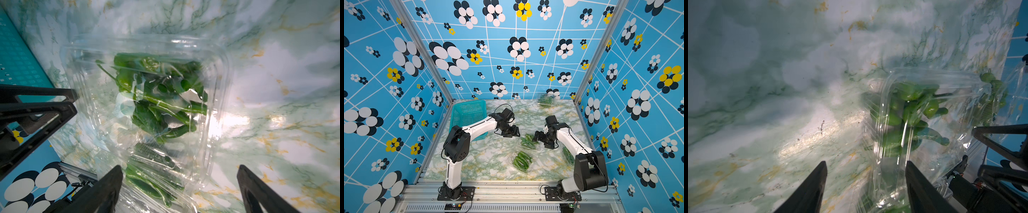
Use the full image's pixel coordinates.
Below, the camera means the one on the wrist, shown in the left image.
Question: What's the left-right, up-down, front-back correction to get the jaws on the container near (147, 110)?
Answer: 0.042 metres to the left; 0.005 metres up; 0.084 metres forward

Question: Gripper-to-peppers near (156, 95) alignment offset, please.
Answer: 0.026 metres to the left; 0.030 metres up

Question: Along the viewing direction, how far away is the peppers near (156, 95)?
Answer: 0.151 metres

